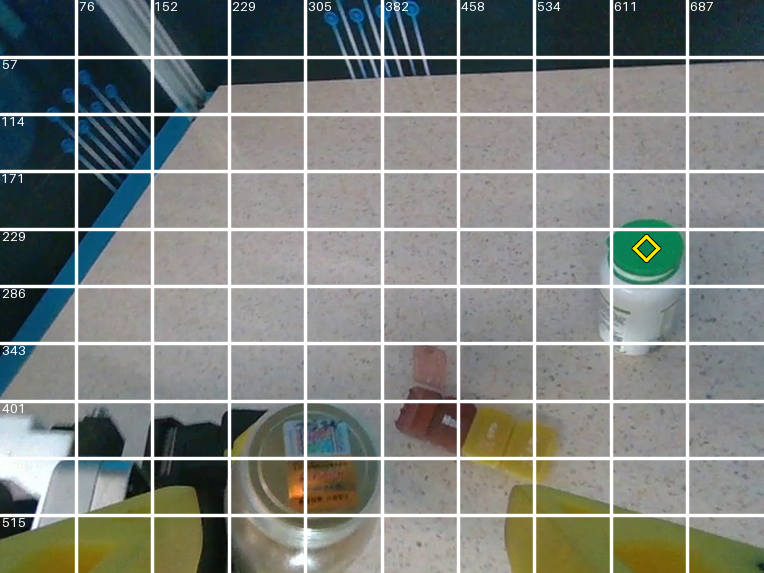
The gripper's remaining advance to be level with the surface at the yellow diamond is 23 centimetres.
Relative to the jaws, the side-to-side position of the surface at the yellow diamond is 18 centimetres to the right.
